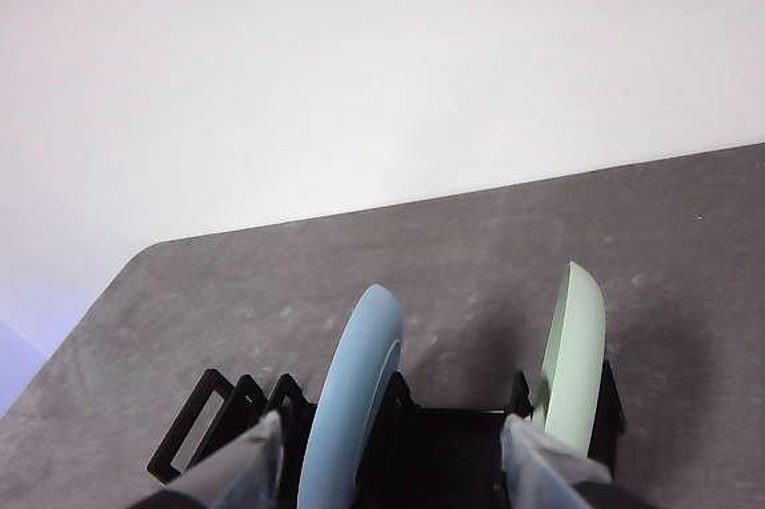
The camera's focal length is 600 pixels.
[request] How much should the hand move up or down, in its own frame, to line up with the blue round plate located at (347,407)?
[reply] down by 12.0 centimetres
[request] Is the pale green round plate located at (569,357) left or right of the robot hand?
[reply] right
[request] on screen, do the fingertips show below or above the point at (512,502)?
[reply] above
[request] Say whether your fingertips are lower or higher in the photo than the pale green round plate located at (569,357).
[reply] lower
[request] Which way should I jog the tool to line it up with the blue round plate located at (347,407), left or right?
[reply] left
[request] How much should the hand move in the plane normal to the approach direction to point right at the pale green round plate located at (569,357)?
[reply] right by 9.3 centimetres, down by 6.1 centimetres
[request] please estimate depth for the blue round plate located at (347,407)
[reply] 38.5 centimetres
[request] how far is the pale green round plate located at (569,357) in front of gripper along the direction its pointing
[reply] 17.2 centimetres
